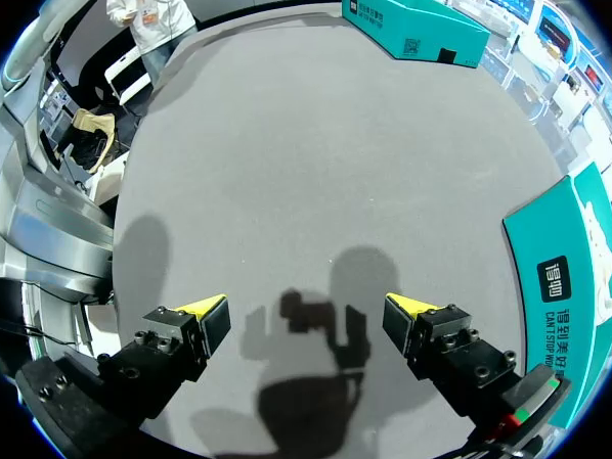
**Question:** Depth check: is the spot at (x=282, y=388) in front of the spot at (x=170, y=195) from the camera's point of view?
**Answer:** Yes

**Question:** Along the viewing direction, how far away is the spot at (x=348, y=117), in mm? Leave out the unit.
**Answer:** 293

**Question:** I want to know how far the spot at (x=400, y=202) is from the camera. I need it in mm. Leave out the unit.
**Answer:** 244

**Question:** Does the gap between the lens and the spot at (x=355, y=69) exceed 260 mm?
**Answer:** Yes

**Question:** Give me the range from the camera to the spot at (x=350, y=384). I need it in mm. Leave out the unit.
**Answer:** 187

